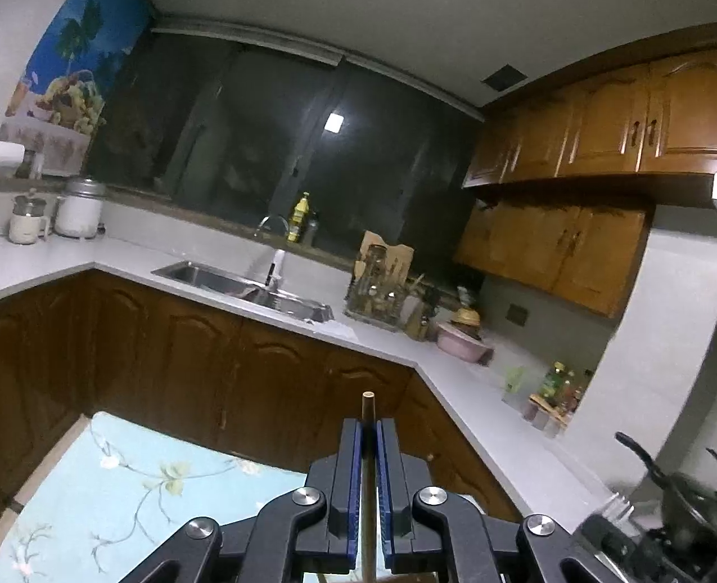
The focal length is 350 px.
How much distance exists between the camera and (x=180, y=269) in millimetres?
1318

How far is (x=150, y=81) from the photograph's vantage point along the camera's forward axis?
1595 mm

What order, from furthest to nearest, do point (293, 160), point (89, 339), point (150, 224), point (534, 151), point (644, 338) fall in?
point (293, 160) > point (150, 224) > point (534, 151) > point (89, 339) > point (644, 338)

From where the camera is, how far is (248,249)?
5.813 feet

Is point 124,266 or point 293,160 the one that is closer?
point 124,266

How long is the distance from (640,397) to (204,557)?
3.512ft

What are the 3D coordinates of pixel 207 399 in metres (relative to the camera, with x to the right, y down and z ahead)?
(-0.559, 0.381, 1.144)

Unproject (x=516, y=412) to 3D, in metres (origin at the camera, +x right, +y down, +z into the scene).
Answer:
(0.522, 0.386, 1.009)

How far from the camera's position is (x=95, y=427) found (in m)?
0.397

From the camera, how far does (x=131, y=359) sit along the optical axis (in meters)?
1.069

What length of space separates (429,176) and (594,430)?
1.647 metres

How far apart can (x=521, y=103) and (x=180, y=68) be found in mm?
1977

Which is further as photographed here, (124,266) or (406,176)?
(406,176)

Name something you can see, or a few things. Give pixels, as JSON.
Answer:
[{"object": "chopstick", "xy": [368, 518]}]

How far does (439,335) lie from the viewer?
5.383 feet

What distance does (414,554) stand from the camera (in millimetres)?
53

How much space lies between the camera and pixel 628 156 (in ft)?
2.570

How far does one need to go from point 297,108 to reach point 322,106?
0.147 m
